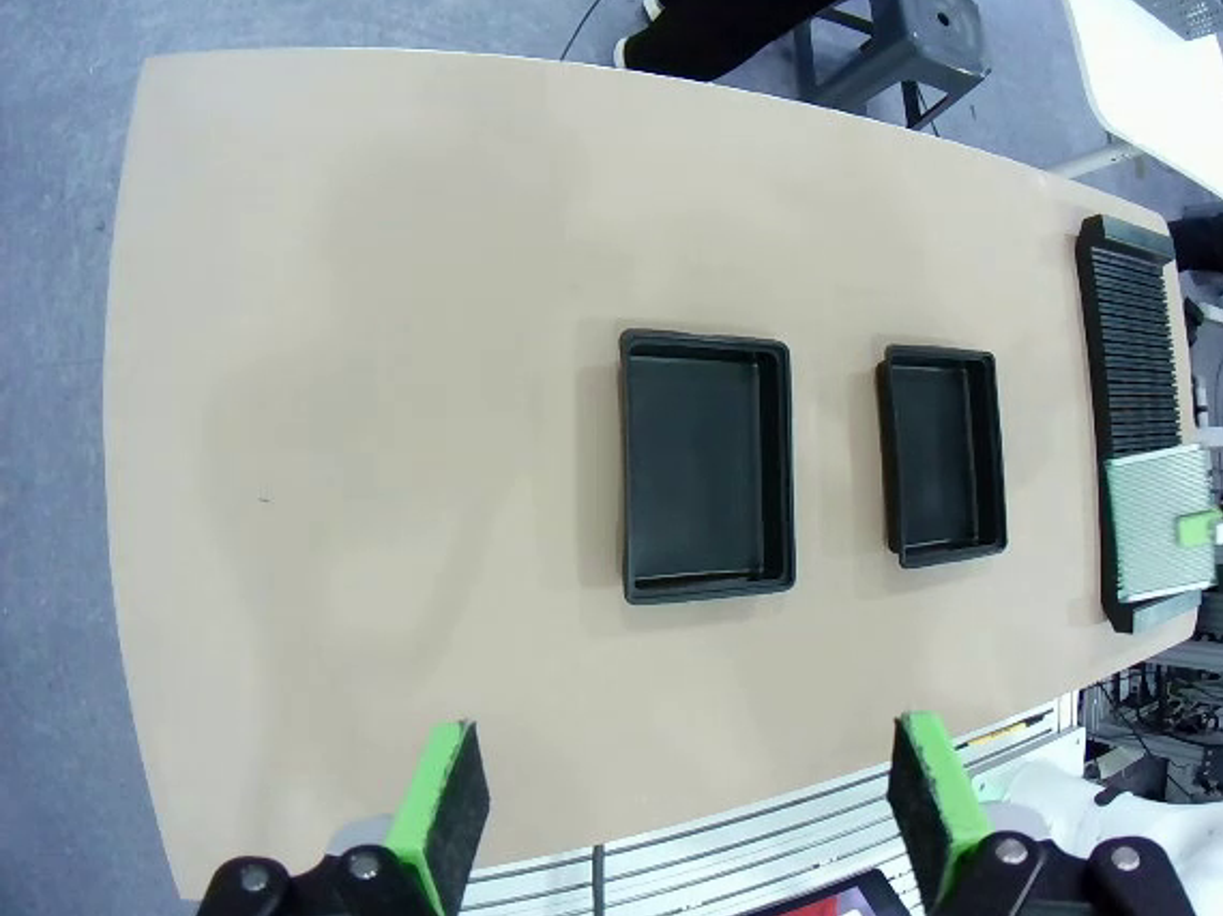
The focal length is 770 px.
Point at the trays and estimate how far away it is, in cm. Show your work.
Pixel: (709, 466)
Edges: (705, 336), (709, 600)
Apparent size = √((709 − 705)² + (600 − 336)²) = 264 px
True size ≈ 19.0 cm
Depth = focal length × true size / apparent size = 770 × 19.0 / 264 = 55.4 cm
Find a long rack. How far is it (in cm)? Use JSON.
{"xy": [1127, 378], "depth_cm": 80.0}
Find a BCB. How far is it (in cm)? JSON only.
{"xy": [1159, 522], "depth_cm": 51.2}
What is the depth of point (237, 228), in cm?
43.1
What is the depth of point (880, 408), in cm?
65.7
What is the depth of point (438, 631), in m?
0.497
